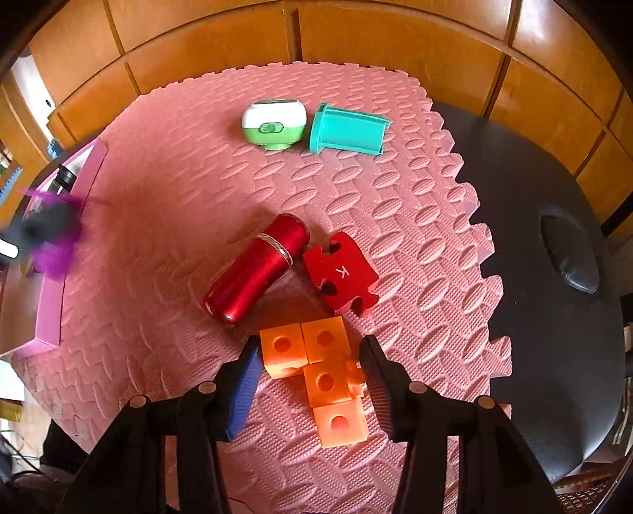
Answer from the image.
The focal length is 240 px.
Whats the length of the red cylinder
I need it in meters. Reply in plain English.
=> Best guess, 0.070 m.
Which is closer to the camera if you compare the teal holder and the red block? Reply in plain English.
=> The red block, it seems.
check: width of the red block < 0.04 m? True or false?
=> True.
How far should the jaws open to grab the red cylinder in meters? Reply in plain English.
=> I'd put it at 0.022 m.
